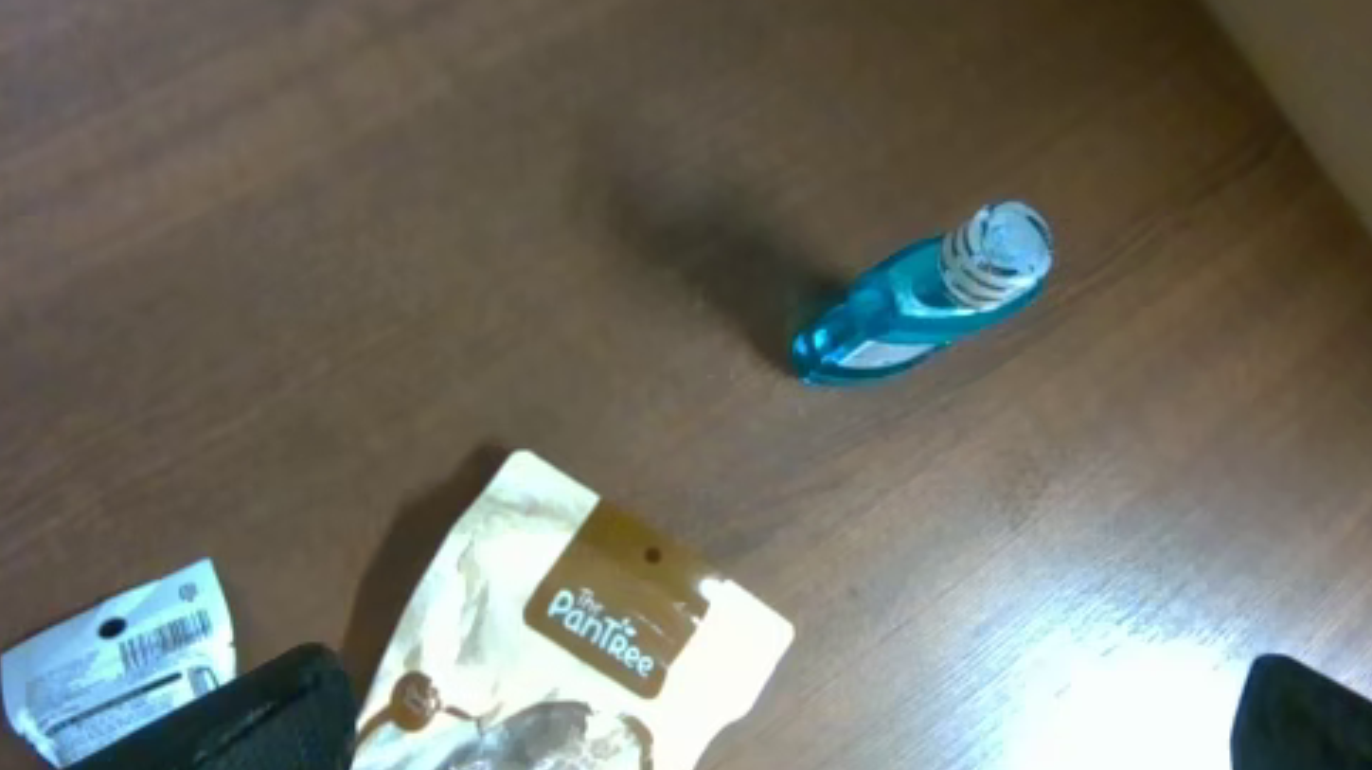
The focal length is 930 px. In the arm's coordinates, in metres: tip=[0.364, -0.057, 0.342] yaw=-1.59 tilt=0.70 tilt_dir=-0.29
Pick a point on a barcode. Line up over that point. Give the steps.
Barcode: pixel (188, 629)
Where the gripper would land: (630, 610)
Offset right in the image ≈ -0.179 m
Offset up in the image ≈ -0.009 m
Image right, in the arm's axes = (cos(yaw), sin(yaw)) = (cos(-1.59), sin(-1.59)) = (-0.019, -1.000)
Image up, in the arm's axes = (-sin(yaw), cos(yaw)) = (1.000, -0.019)
Move = offset right · image right + offset up · image up = -0.179 · (-0.019, -1.000) + (-0.009) · (1.000, -0.019) = (-0.006, 0.179) m
Target = tip + move = (0.364, -0.057) + (-0.006, 0.179) = (0.358, 0.122) m
Distance to move = √((-0.006)² + 0.179²) = 0.179 m
Lined up before the move (within 0.02 m)? 0.179 ≥ 0.02, so no
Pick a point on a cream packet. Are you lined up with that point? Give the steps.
Cream packet: pixel (580, 657)
Where the gripper would land: (630, 610)
Offset right in the image ≈ -0.020 m
Offset up in the image ≈ -0.019 m
Image right, in the arm's axes = (cos(yaw), sin(yaw)) = (cos(-1.59), sin(-1.59)) = (-0.019, -1.000)
Image up, in the arm's axes = (-sin(yaw), cos(yaw)) = (1.000, -0.019)
Move = offset right · image right + offset up · image up = -0.020 · (-0.019, -1.000) + (-0.019) · (1.000, -0.019) = (-0.019, 0.020) m
Target = tip + move = (0.364, -0.057) + (-0.019, 0.020) = (0.345, -0.037) m
Distance to move = √((-0.019)² + 0.020²) = 0.028 m
Lined up (within 0.02 m)? 0.028 ≥ 0.02, so no
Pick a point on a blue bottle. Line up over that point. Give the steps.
Blue bottle: pixel (964, 277)
Where the gripper would land: (630, 610)
Offset right in the image ≈ 0.106 m
Offset up in the image ≈ 0.118 m
Image right, in the arm's axes = (cos(yaw), sin(yaw)) = (cos(-1.59), sin(-1.59)) = (-0.019, -1.000)
Image up, in the arm's axes = (-sin(yaw), cos(yaw)) = (1.000, -0.019)
Move = offset right · image right + offset up · image up = 0.106 · (-0.019, -1.000) + 0.118 · (1.000, -0.019) = (0.116, -0.108) m
Target = tip + move = (0.364, -0.057) + (0.116, -0.108) = (0.480, -0.165) m
Distance to move = √(0.116² + (-0.108)²) = 0.158 m
Lined up before the move (within 0.02 m)? 0.158 ≥ 0.02, so no
